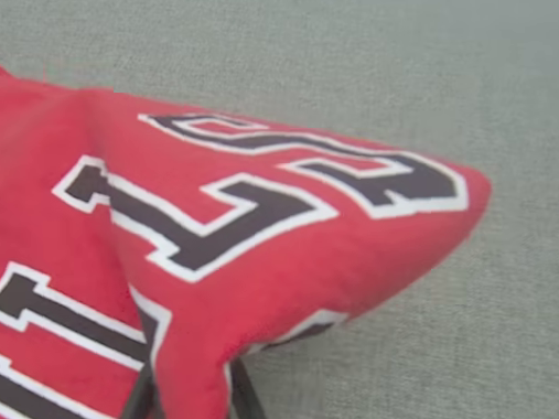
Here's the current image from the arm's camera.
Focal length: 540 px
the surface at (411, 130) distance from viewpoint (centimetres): 23
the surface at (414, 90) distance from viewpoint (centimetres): 25
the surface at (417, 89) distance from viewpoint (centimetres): 26
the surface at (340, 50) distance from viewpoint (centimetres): 27
